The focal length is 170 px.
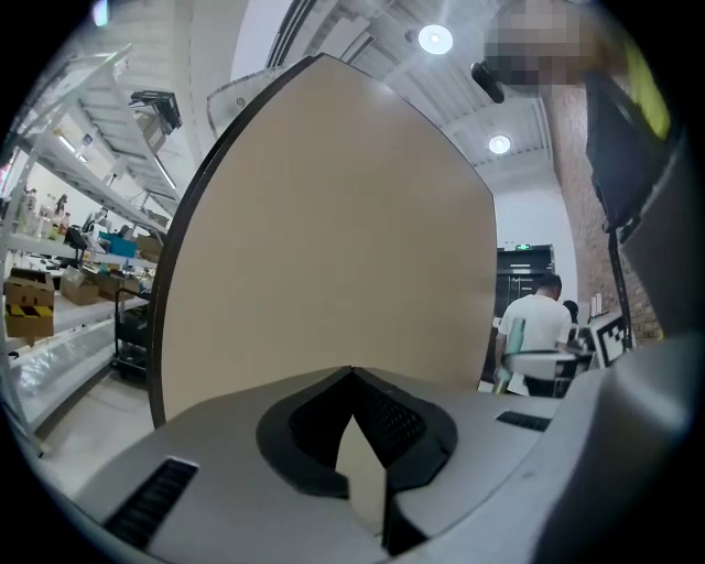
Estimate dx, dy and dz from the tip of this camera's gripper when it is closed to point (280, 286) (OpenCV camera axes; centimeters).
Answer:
(-10.5, -4.6, 10.5)

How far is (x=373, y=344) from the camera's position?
28.3cm

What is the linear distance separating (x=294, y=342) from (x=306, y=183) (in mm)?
239

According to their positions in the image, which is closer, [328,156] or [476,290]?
[328,156]

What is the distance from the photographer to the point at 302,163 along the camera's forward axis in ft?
0.744

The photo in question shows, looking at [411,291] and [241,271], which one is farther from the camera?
[411,291]

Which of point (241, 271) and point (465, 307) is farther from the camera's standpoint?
point (465, 307)

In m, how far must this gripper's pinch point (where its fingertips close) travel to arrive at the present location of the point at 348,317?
0.151

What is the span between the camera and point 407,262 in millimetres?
321

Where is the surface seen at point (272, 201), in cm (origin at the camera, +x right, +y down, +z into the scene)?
(-11.2, -11.5, 20.9)

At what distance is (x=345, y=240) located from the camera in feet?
0.853

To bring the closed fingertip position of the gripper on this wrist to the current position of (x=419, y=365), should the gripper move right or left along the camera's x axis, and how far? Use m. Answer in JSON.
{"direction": "right", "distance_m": 0.143}

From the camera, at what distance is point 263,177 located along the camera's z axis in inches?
7.92

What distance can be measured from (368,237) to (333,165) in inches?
5.52

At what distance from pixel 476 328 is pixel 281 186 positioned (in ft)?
2.137

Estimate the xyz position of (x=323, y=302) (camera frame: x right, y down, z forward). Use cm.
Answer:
(-4.3, 3.1, 24.2)

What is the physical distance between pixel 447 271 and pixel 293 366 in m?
0.397

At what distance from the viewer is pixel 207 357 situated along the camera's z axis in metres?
0.166

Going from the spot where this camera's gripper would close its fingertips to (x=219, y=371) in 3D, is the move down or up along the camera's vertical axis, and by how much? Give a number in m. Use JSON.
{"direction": "down", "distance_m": 0.068}

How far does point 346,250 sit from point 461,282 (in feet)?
1.169

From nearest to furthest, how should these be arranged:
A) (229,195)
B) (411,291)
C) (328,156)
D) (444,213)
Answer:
(229,195), (328,156), (411,291), (444,213)

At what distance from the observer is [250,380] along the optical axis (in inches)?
7.49

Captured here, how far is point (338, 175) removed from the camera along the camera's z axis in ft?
0.838

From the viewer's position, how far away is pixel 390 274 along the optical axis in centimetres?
30.1

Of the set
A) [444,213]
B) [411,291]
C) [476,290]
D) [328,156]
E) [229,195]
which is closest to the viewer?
[229,195]

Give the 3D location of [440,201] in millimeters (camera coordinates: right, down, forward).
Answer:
(233, -215, 385)

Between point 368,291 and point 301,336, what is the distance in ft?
0.424
